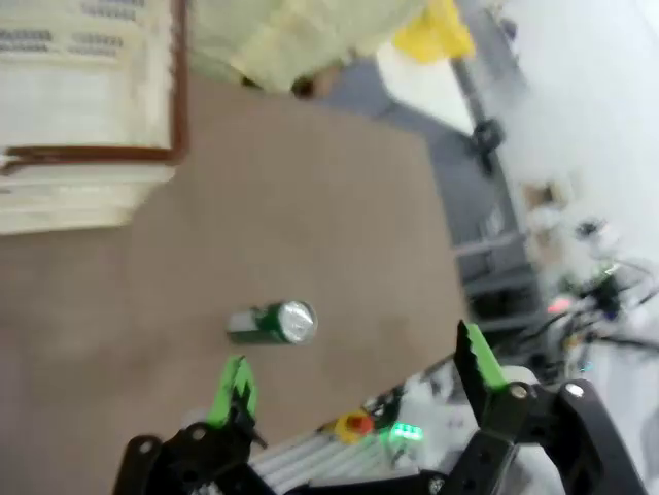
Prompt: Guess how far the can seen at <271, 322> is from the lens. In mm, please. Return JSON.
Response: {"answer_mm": 408}

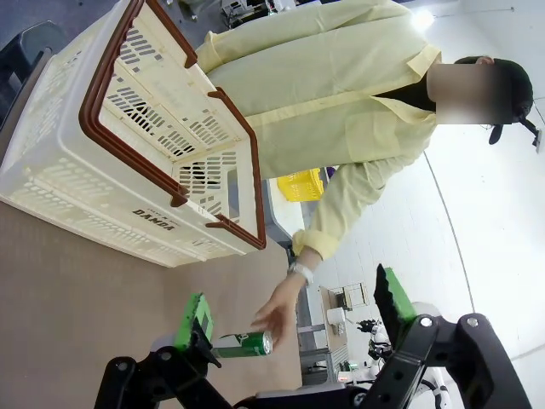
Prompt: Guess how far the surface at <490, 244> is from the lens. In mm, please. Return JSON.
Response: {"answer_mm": 3942}

